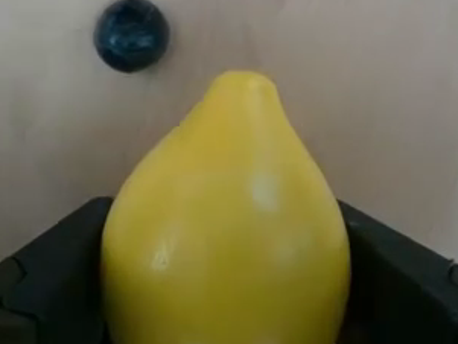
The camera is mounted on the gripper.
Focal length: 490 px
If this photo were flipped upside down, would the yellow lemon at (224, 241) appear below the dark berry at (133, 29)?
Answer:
no
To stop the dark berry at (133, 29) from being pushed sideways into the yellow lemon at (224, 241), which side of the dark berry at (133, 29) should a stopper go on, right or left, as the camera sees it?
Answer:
right
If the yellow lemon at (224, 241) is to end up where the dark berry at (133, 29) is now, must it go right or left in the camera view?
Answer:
left
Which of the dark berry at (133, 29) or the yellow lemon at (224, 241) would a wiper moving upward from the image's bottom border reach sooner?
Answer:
the yellow lemon
